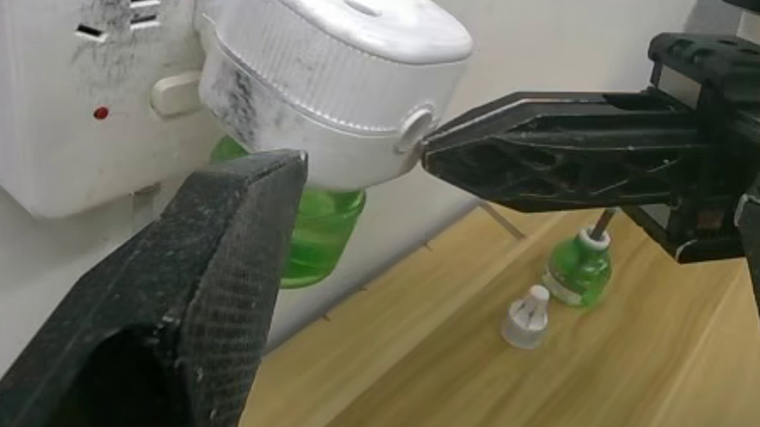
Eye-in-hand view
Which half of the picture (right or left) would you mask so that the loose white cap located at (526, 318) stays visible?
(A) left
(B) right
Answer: A
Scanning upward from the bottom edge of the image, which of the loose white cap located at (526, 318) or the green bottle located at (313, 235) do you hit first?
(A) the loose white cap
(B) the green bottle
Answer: A
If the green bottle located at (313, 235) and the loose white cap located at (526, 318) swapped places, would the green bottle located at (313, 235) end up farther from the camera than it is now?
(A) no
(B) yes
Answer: B
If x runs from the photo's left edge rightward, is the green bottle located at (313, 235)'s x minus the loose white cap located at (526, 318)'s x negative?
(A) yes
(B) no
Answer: A
